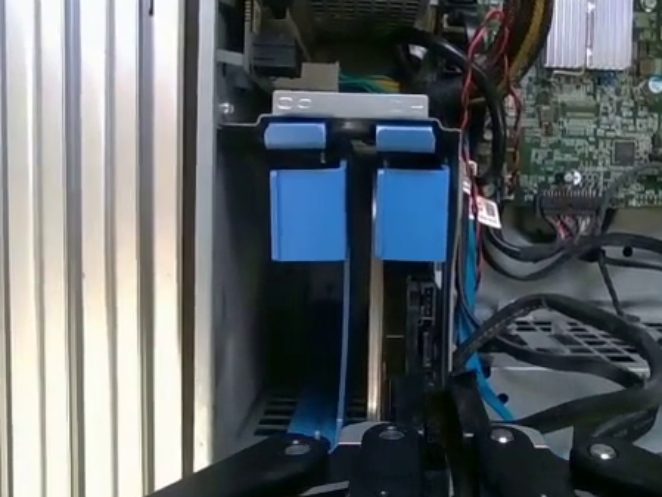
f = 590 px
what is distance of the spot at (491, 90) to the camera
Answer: 23.0 centimeters
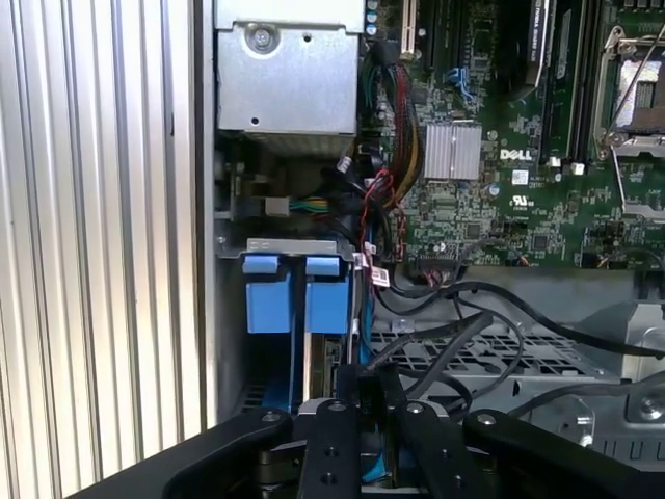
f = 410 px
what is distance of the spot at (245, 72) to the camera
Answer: 18.3 centimeters
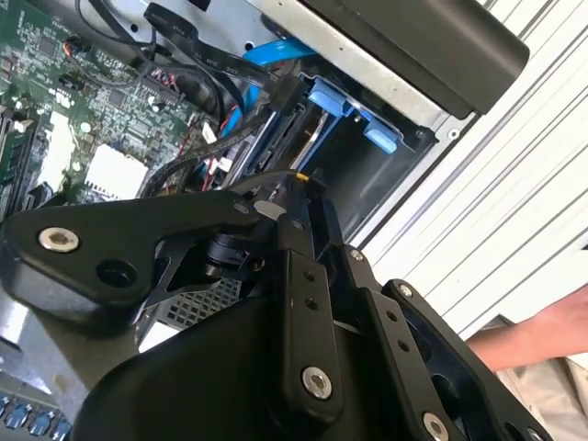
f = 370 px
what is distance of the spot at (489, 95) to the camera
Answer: 14.8 centimeters
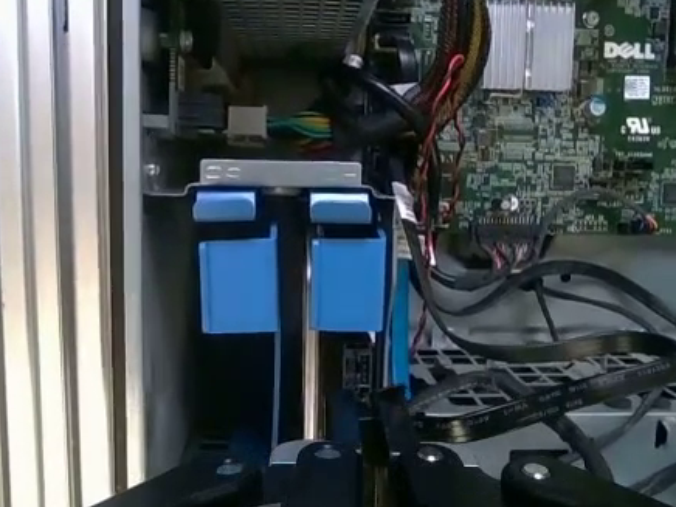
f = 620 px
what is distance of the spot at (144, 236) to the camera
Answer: 15.9 centimeters
